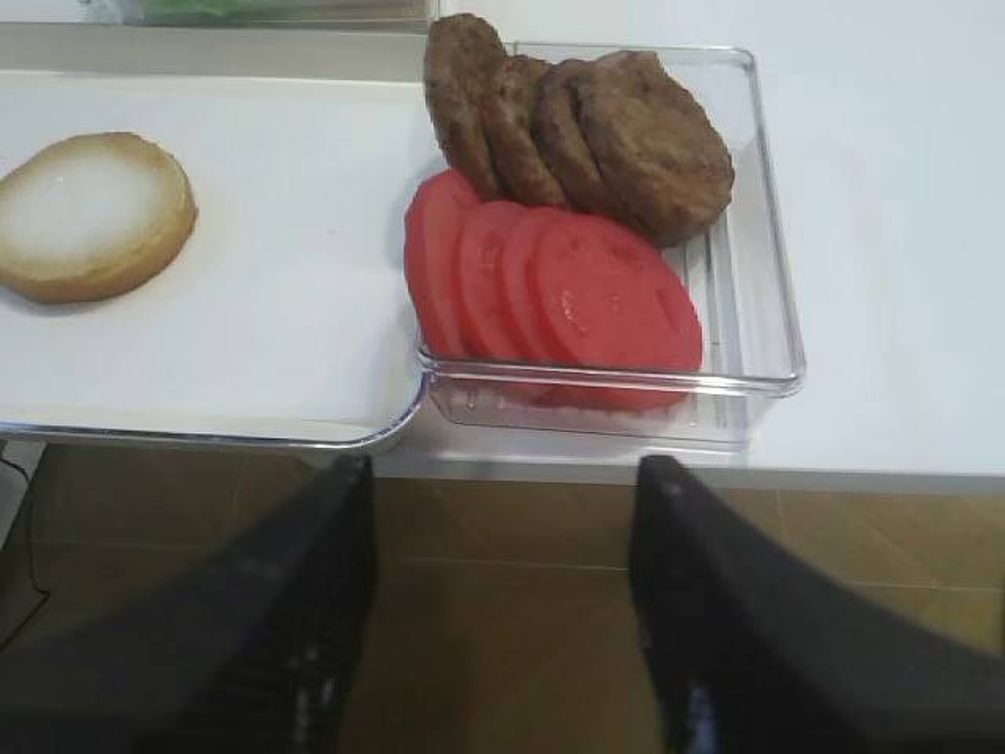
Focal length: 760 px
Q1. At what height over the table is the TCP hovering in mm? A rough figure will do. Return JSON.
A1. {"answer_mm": 141}

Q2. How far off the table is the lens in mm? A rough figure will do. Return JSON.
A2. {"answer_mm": 257}

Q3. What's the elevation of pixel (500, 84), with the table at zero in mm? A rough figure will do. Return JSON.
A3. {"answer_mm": 58}

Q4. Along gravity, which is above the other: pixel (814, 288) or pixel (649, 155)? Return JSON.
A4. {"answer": "pixel (649, 155)"}

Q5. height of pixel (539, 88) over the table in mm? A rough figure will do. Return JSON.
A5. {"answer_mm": 54}

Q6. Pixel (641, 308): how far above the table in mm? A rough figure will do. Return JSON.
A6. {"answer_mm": 21}

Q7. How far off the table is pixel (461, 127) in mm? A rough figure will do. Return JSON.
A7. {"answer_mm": 59}

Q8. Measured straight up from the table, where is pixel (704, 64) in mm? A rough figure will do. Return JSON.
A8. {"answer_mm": 37}

